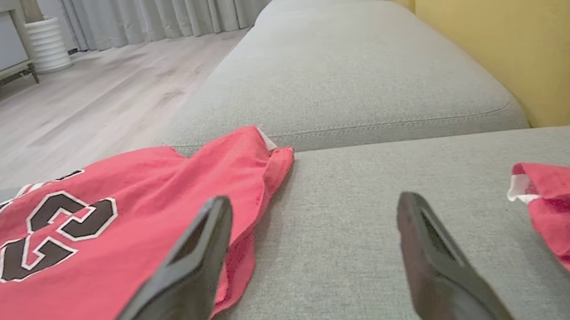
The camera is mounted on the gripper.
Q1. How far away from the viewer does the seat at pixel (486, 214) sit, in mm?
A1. 275 mm

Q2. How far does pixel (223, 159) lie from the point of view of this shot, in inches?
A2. 14.4 in

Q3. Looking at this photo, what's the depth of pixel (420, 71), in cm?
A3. 65.1 cm

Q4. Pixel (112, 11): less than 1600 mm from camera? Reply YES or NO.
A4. NO

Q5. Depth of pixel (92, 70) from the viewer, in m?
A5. 2.904 m

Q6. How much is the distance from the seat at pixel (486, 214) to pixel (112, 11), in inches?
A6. 152.8 in

